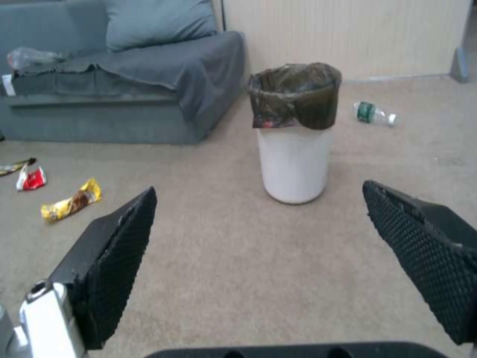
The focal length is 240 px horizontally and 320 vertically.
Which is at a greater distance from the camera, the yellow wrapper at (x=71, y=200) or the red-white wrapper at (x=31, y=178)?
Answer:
The red-white wrapper.
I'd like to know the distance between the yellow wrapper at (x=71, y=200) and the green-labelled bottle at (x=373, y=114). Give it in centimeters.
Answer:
119.6 cm.
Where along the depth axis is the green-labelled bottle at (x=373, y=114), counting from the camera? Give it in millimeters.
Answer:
1026 mm.
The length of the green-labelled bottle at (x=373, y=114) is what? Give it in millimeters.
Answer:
168 mm.
